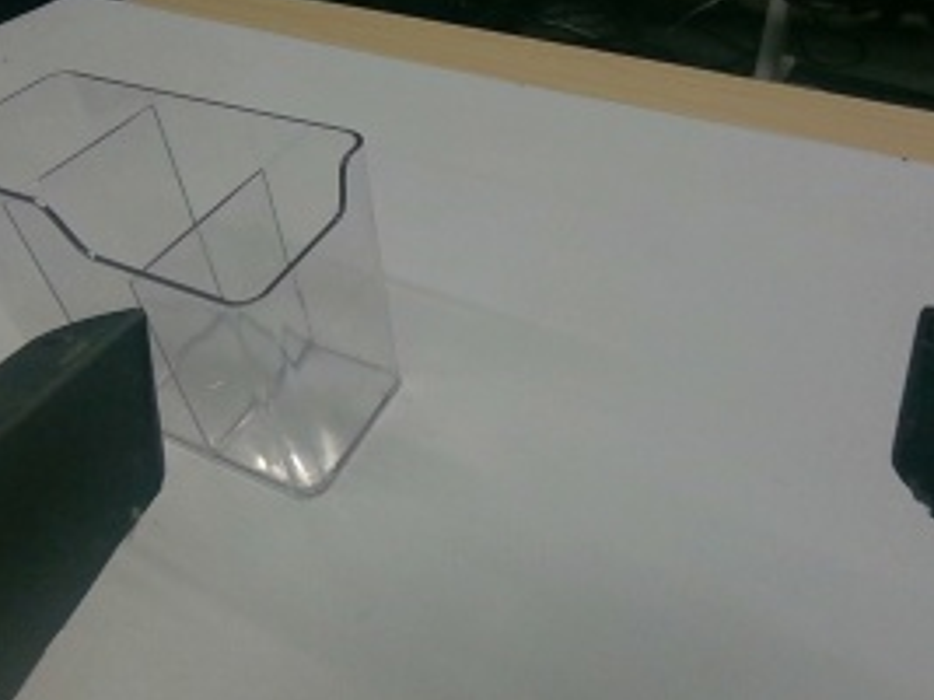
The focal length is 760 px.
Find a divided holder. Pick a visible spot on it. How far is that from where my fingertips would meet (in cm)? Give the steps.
Where the fingertips would meet: pixel (513, 330), depth ~ 11.2 cm
Divided holder: pixel (127, 194), depth ~ 24.8 cm
Forward = object depth - fingertip depth = 24.8 - 11.2 = 13.6 cm
Right of the fingertips ~ -11.5 cm
Down from the fingertips ~ -3.6 cm
Distance = sqrt(forward**2 + right**2 + down**2) = sqrt(13.6**2 + (-11.5)**2 + (-3.6)**2) = 18.2 cm
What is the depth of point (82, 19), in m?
0.563
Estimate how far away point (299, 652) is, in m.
0.209
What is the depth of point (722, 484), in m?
0.238
